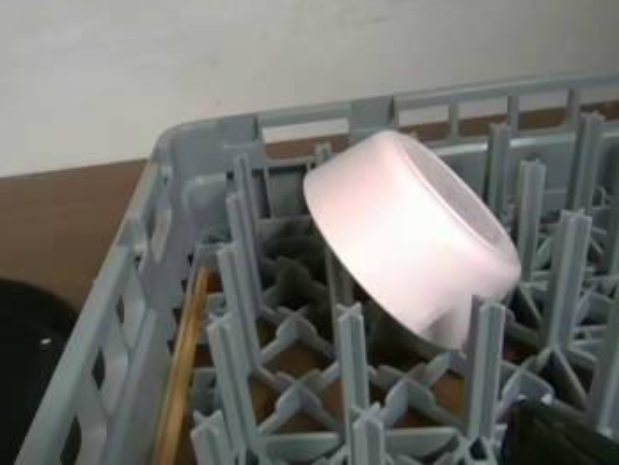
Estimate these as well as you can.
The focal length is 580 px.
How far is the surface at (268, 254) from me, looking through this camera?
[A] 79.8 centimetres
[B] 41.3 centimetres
[B]

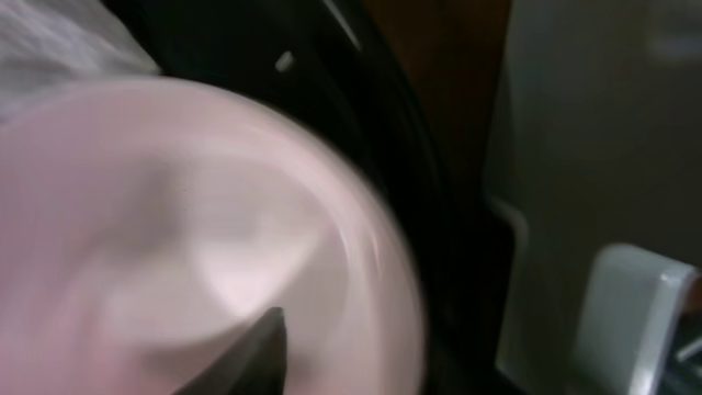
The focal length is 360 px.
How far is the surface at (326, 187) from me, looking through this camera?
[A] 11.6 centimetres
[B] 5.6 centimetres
[A]

